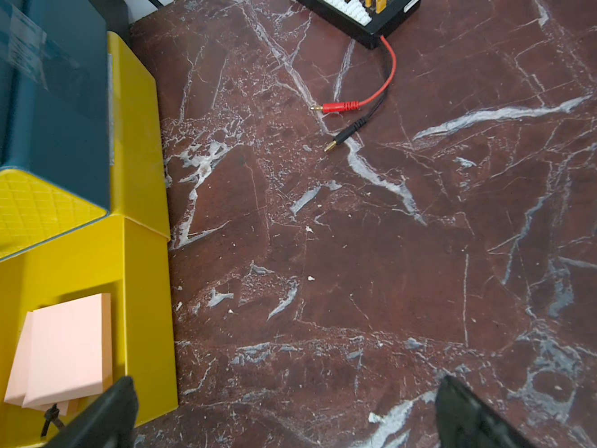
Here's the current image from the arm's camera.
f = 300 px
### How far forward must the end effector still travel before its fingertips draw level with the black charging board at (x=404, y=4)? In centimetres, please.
28.6 centimetres

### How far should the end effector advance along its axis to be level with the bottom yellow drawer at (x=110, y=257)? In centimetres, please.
19.7 centimetres

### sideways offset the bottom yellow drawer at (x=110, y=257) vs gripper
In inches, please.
left: 7.1 inches

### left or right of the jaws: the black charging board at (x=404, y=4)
right

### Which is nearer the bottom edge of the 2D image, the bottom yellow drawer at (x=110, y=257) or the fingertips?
the fingertips

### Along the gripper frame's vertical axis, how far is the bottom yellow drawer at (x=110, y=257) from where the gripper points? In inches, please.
down: 3.3 inches

